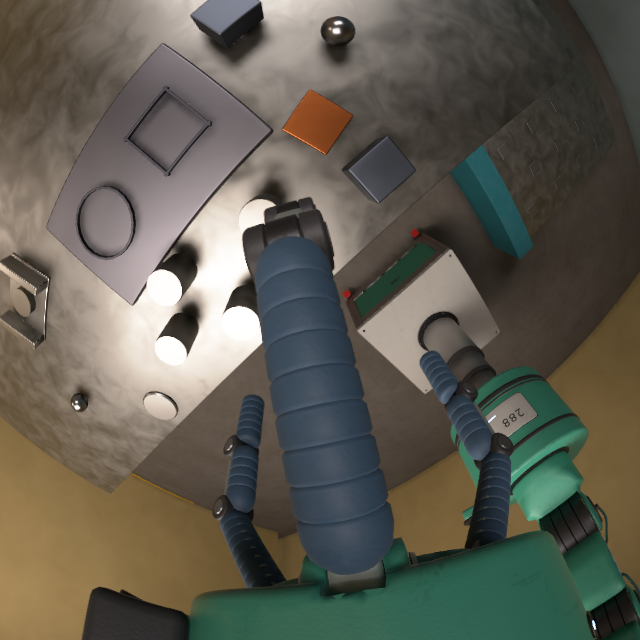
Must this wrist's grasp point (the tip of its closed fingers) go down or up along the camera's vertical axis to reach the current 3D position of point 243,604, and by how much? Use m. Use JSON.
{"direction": "down", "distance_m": 0.035}

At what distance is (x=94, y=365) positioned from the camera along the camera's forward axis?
47.3 cm

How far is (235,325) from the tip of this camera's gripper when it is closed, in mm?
238

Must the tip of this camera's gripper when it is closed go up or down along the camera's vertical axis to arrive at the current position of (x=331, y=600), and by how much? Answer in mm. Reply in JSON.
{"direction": "down", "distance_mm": 28}

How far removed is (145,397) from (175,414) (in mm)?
73

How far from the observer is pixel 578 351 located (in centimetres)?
182.0

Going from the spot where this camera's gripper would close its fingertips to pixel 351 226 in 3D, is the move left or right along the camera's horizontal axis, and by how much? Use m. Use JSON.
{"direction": "right", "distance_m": 0.040}

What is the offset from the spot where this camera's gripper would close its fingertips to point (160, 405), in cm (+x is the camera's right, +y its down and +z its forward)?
(-33.3, 16.4, 34.9)

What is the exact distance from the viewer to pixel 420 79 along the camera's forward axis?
0.987ft

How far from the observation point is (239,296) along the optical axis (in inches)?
15.50

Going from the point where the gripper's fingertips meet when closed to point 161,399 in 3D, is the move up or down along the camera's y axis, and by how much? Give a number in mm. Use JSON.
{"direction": "down", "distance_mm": 149}

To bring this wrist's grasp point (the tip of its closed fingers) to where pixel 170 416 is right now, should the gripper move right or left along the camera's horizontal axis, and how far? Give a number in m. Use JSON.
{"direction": "left", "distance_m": 0.321}

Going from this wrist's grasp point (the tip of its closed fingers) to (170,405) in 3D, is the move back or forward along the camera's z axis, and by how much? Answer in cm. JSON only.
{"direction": "forward", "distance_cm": 35.1}

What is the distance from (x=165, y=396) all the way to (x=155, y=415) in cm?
7.1

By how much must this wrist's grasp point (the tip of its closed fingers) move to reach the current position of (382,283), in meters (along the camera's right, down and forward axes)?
(0.259, -0.165, 1.041)

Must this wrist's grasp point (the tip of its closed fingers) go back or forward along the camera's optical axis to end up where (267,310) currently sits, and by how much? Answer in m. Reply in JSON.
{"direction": "back", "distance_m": 0.124}

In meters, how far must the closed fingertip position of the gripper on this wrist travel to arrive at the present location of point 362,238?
0.278

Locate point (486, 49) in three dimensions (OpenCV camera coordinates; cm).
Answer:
(26.3, -42.6, 26.7)

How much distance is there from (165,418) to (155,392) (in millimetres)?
73

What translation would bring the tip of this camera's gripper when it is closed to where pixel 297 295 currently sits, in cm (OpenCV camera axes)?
(-0.9, -1.5, -12.6)
